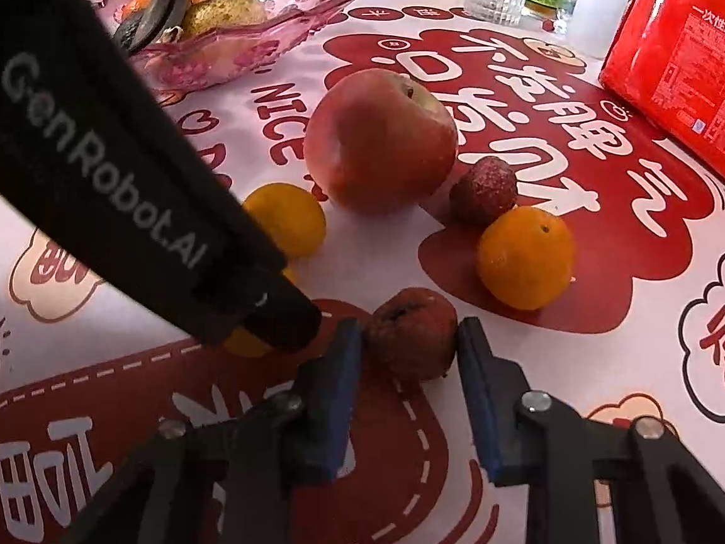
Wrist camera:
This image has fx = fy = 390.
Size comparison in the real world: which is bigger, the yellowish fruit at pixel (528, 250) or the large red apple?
the large red apple
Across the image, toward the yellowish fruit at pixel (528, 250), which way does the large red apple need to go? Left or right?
right
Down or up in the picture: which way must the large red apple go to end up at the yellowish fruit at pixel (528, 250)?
down
